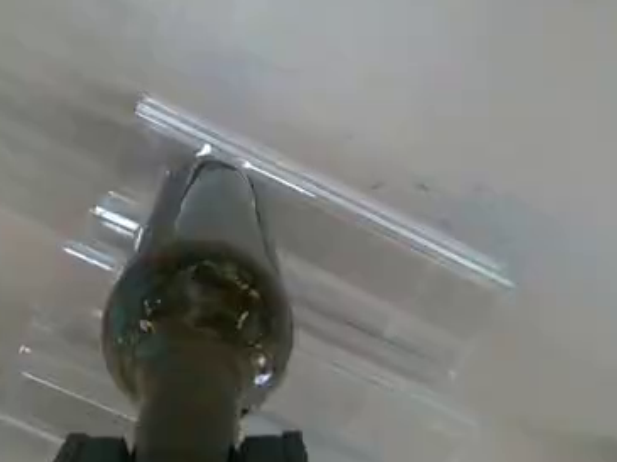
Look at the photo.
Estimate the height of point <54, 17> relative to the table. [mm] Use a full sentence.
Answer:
Point <54, 17> is 0 millimeters above the table.
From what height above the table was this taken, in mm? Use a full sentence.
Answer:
The lens's height over the table is 460 millimeters.
